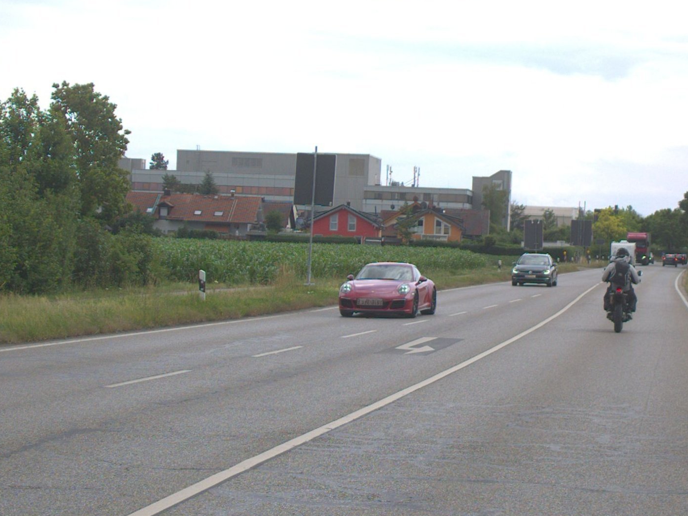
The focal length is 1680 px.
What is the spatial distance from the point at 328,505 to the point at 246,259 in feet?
177

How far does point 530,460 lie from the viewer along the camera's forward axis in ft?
40.6

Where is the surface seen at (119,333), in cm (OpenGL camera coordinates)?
(-371, -125, -2777)

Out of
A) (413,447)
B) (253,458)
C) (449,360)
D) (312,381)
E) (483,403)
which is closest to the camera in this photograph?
(253,458)

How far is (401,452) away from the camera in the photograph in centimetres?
1258

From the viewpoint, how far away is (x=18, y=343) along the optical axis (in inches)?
950

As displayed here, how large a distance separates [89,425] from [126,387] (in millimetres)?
4008

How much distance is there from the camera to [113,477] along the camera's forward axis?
35.8 ft

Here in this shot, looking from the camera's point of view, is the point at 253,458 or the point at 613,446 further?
the point at 613,446

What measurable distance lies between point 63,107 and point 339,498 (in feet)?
155

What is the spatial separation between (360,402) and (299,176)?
34825 mm

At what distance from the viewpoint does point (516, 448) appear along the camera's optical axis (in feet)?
42.9

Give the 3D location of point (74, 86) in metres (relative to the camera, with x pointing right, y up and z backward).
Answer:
(-8.88, 5.63, -55.28)

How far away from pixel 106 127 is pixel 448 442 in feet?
140

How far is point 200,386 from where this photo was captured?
18114mm

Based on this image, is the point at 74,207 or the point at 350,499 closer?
the point at 350,499

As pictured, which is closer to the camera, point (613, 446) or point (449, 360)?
point (613, 446)

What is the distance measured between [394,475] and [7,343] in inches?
538

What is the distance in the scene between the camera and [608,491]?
1089 centimetres

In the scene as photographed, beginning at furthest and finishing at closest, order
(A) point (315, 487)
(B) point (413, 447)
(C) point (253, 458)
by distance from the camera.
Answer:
(B) point (413, 447)
(C) point (253, 458)
(A) point (315, 487)

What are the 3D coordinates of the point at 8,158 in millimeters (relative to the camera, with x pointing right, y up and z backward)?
(-9928, 2928, -49531)

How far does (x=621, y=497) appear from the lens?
1063 centimetres

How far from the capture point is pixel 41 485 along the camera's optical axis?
1041 centimetres
